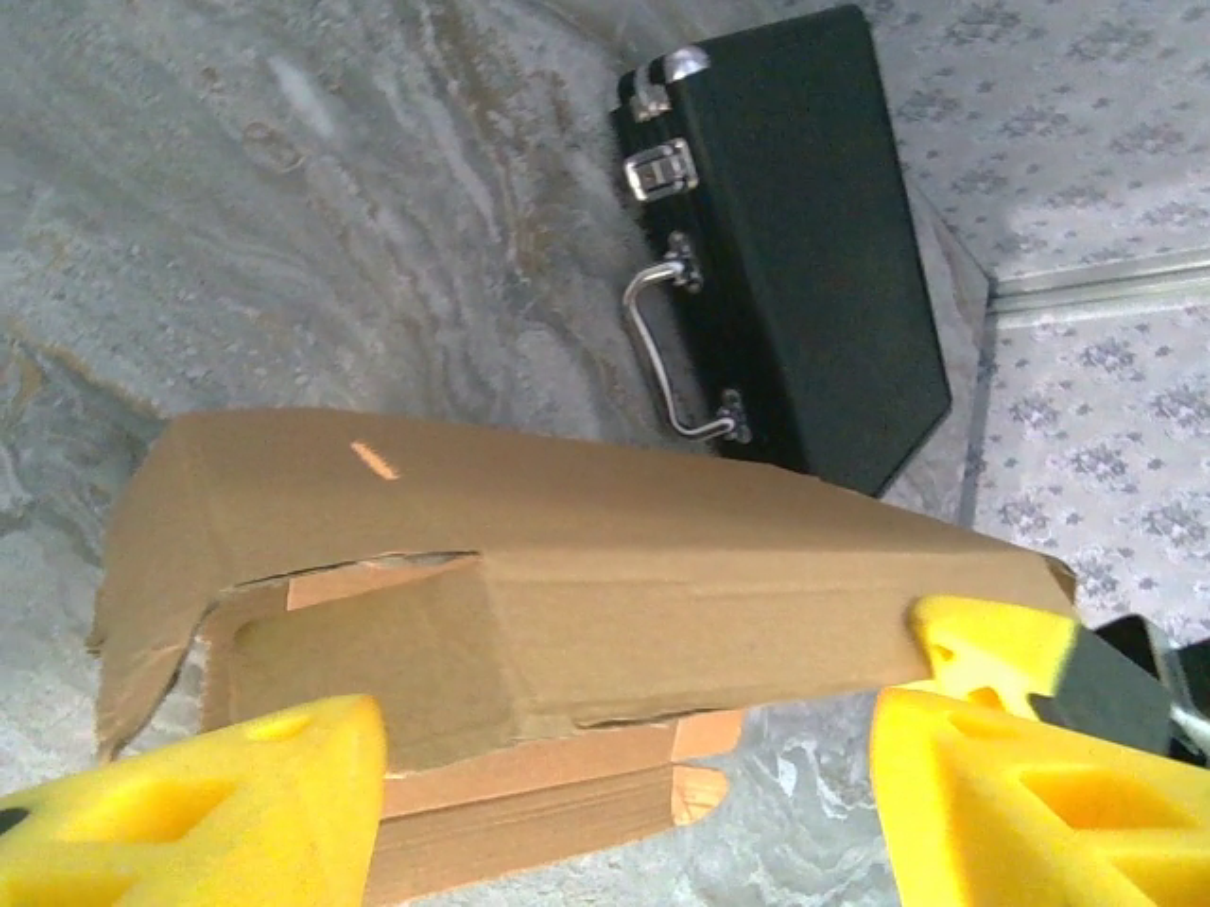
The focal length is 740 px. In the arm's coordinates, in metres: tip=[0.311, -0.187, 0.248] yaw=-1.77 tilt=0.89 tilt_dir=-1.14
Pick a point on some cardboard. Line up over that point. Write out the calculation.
Cardboard: at (564, 615)
Spot straight below the gripper: (428, 666)
Offset right in the picture ≈ 0.025 m
Offset up in the picture ≈ 0.006 m
Picture right, in the arm's axes = (cos(yaw), sin(yaw)) = (cos(-1.77), sin(-1.77)) = (-0.198, -0.980)
Picture up, in the arm's axes = (-sin(yaw), cos(yaw)) = (0.980, -0.198)
Move = offset right · picture right + offset up · picture up = 0.025 · (-0.198, -0.980) + 0.006 · (0.980, -0.198) = (0.001, -0.026) m
Target = tip + move = (0.311, -0.187) + (0.001, -0.026) = (0.312, -0.213) m
Distance to move = √(0.001² + (-0.026)²) = 0.026 m
Lined up before moving (within 0.02 m)? 0.026 ≥ 0.02, so no
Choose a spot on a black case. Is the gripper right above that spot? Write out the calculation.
Black case: at (753, 133)
Spot straight below the gripper: (428, 666)
Offset right in the picture ≈ 0.254 m
Offset up in the picture ≈ 0.214 m
Picture right, in the arm's axes = (cos(yaw), sin(yaw)) = (cos(-1.77), sin(-1.77)) = (-0.198, -0.980)
Picture up, in the arm's axes = (-sin(yaw), cos(yaw)) = (0.980, -0.198)
Move = offset right · picture right + offset up · picture up = 0.254 · (-0.198, -0.980) + 0.214 · (0.980, -0.198) = (0.159, -0.291) m
Target = tip + move = (0.311, -0.187) + (0.159, -0.291) = (0.470, -0.478) m
Distance to move = √(0.159² + (-0.291)²) = 0.332 m
Lined up (within 0.02 m)? 0.332 ≥ 0.02, so no
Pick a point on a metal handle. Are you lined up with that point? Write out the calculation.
Metal handle: at (728, 424)
Spot straight below the gripper: (428, 666)
Offset right in the picture ≈ 0.284 m
Offset up in the picture ≈ 0.064 m
Picture right, in the arm's axes = (cos(yaw), sin(yaw)) = (cos(-1.77), sin(-1.77)) = (-0.198, -0.980)
Picture up, in the arm's axes = (-sin(yaw), cos(yaw)) = (0.980, -0.198)
Move = offset right · picture right + offset up · picture up = 0.284 · (-0.198, -0.980) + 0.064 · (0.980, -0.198) = (0.006, -0.291) m
Target = tip + move = (0.311, -0.187) + (0.006, -0.291) = (0.317, -0.478) m
Distance to move = √(0.006² + (-0.291)²) = 0.291 m
Lined up (within 0.02 m)? 0.291 ≥ 0.02, so no
